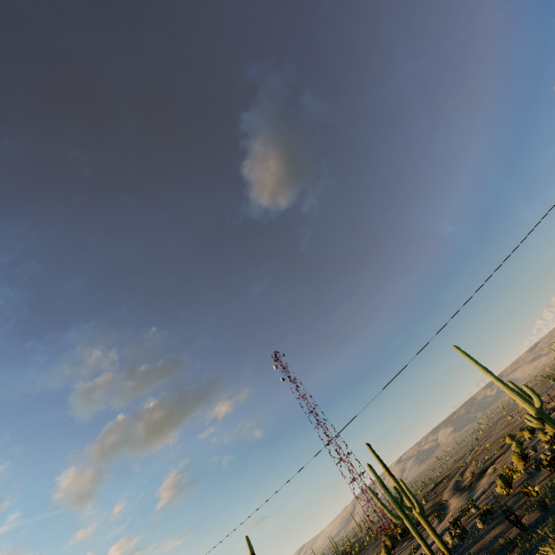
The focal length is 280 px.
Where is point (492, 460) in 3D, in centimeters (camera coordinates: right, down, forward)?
(5023, 4292, 6494)

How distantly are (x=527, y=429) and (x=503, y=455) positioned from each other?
11.0 metres

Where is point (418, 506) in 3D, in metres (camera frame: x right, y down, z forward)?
(12.39, 20.08, 24.39)

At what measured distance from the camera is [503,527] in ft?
69.4

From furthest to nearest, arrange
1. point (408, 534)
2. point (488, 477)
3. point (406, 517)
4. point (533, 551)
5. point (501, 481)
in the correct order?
point (408, 534) > point (488, 477) > point (501, 481) > point (406, 517) > point (533, 551)

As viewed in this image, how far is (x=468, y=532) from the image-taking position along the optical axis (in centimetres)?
2647

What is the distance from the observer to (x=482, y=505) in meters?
32.7

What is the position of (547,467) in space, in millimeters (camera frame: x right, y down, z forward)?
(24397, 17191, 25062)

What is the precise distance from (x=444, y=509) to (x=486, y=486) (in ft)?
60.2

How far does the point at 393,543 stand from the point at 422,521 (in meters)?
45.7

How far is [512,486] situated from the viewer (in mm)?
28906

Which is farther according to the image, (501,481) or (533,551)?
(501,481)

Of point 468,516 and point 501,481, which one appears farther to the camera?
point 468,516

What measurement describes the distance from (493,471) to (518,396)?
45.1 meters

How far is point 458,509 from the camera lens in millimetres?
43969

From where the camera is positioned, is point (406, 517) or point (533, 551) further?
point (406, 517)

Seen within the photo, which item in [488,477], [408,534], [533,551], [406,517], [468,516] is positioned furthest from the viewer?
[408,534]

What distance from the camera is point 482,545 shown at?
21266 mm

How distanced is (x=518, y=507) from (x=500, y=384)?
11218mm

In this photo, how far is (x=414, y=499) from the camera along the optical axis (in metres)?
24.6

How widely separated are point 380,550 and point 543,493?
73.4 m

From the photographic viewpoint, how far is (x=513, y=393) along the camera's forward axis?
21000 millimetres

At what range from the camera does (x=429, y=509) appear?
229 feet
